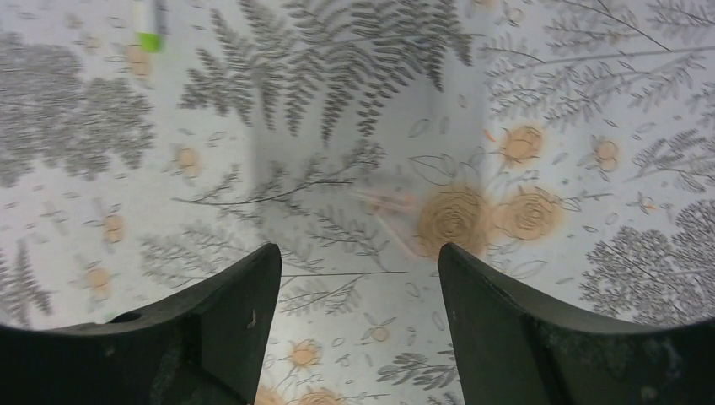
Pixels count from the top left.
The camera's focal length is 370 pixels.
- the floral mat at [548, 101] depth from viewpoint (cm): 19
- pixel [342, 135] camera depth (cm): 20
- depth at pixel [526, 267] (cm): 20
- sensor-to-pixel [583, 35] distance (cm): 18
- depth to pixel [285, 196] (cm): 20
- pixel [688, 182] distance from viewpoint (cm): 19
